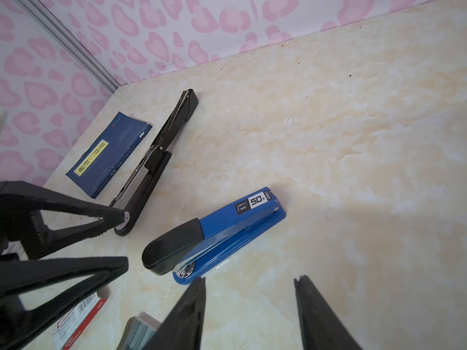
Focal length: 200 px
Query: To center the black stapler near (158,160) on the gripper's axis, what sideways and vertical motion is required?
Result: Left: 162 mm, then down: 51 mm
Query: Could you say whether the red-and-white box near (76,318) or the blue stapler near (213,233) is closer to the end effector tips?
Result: The blue stapler
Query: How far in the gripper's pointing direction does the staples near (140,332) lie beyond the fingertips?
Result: 60 mm
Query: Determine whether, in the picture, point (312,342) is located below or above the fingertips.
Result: Below
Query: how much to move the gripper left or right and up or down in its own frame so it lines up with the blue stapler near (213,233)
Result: Left: 34 mm, then down: 48 mm
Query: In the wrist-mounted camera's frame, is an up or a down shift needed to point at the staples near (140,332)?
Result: Down
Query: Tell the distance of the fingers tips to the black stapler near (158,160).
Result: 320 mm
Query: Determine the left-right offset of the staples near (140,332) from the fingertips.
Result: Left: 119 mm
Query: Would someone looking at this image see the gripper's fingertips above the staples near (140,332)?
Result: Yes
